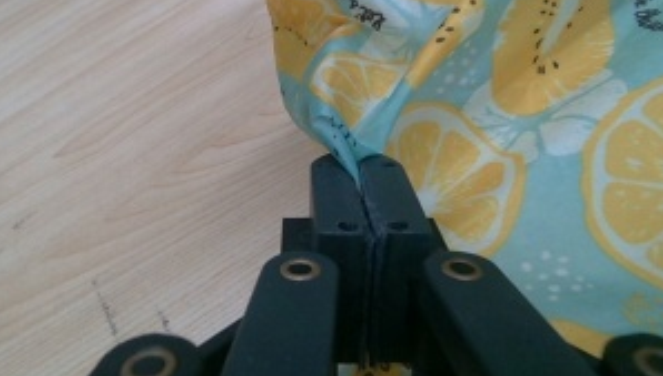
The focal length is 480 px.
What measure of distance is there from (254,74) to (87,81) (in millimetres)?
103

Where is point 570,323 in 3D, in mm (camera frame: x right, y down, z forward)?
(69, 39, 145)

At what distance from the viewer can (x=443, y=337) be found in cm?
6.8

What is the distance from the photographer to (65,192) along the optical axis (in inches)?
9.48

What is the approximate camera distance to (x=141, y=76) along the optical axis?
10.67 inches

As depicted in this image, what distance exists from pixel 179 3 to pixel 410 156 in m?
0.21

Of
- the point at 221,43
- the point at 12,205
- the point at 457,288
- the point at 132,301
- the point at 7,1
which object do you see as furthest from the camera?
the point at 7,1

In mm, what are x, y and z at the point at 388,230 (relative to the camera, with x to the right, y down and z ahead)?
(9, 7, 80)

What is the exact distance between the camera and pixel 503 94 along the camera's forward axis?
0.17 meters

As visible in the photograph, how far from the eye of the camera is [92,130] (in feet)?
0.84

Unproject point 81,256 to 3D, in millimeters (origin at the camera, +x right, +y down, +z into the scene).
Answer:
(-119, 33, 224)

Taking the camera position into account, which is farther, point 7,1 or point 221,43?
point 7,1

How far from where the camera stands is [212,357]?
0.07 meters

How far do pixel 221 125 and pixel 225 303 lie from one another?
0.09m

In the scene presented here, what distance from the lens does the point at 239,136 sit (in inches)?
9.66

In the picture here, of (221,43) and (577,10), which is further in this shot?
(221,43)

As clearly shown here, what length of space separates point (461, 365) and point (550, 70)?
14.7 centimetres

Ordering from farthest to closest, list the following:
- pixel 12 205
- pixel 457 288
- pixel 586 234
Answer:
pixel 12 205
pixel 586 234
pixel 457 288

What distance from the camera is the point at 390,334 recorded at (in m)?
0.09

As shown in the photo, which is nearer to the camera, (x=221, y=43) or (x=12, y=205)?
(x=12, y=205)

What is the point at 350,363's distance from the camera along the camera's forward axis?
8.8 cm

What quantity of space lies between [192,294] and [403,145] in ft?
0.38

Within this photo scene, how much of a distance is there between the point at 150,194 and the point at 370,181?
0.555 ft
